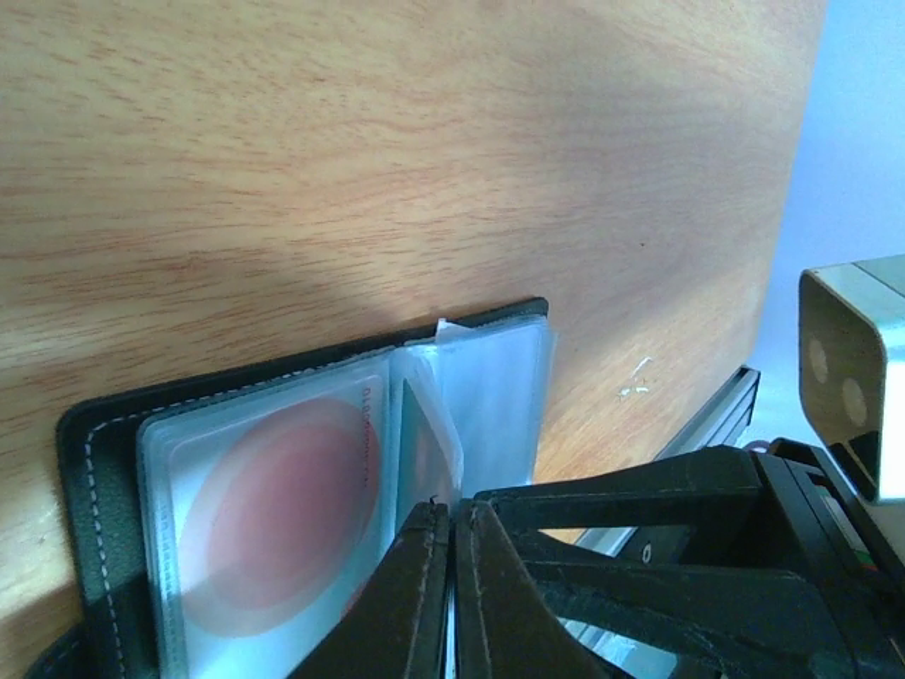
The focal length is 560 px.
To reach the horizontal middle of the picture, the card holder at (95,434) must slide right.
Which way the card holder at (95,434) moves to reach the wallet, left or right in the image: right.
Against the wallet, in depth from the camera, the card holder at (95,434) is closer.
